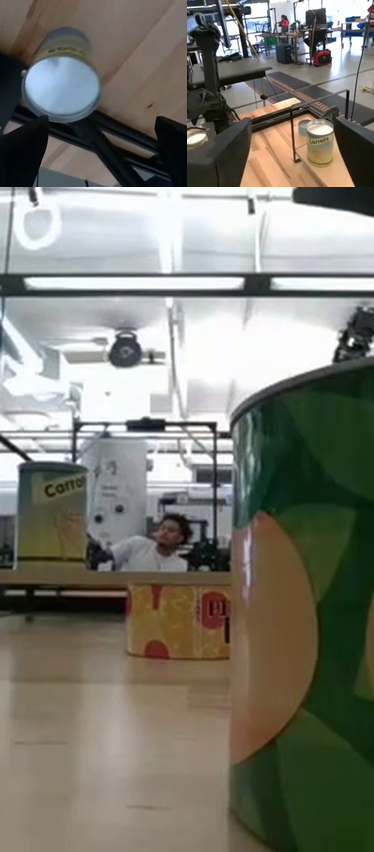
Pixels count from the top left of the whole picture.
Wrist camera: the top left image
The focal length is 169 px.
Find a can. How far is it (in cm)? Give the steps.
Position in the image: (62, 88)
Endpoints: (21, 87), (93, 67)
Size in pixels = √((93 − 21)² + (87 − 67)²) = 75 px
Physical size ≈ 6.6 cm
Depth = focal length × physical size ÷ size in pixels = 169 × 6.6 ÷ 75 = 14.9 cm
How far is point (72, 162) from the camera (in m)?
0.379
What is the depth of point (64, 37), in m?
0.182
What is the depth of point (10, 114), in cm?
26.1
